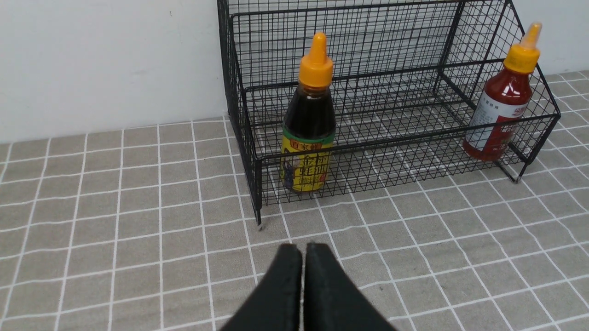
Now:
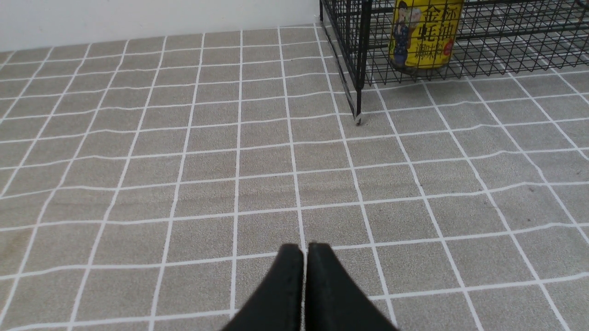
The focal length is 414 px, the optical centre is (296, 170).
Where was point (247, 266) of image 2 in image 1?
out of view
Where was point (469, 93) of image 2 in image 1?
[344, 194]
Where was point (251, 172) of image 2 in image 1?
[173, 285]
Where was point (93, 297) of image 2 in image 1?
out of view
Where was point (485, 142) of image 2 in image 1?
[353, 243]
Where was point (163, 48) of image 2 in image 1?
[84, 149]
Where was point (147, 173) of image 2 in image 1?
[83, 294]
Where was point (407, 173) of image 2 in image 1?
hidden
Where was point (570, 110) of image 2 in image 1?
[416, 208]
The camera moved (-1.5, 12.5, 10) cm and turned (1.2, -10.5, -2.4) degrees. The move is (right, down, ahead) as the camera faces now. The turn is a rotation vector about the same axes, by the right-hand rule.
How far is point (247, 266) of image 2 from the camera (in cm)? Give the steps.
In image 1: out of view, so can't triangulate
Estimated depth ≈ 27.9 cm
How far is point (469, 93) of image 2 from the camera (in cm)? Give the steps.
In image 1: (344, 194)
Lens distortion: small
Without the rotation = (344, 194) rotated by (-1.2, 10.5, 2.4) degrees = (422, 208)
Parallax in y = 208 - 93 = 115 px
Pixels from centre = 208 - 170 = 38 px
Depth = (focal length · move down - pixels from centre · move ahead) / parallax = (414 · 12.5 - 38 · 10) / 115 = (5175 - 380) / 115 = 4795 / 115 = 41.7 cm
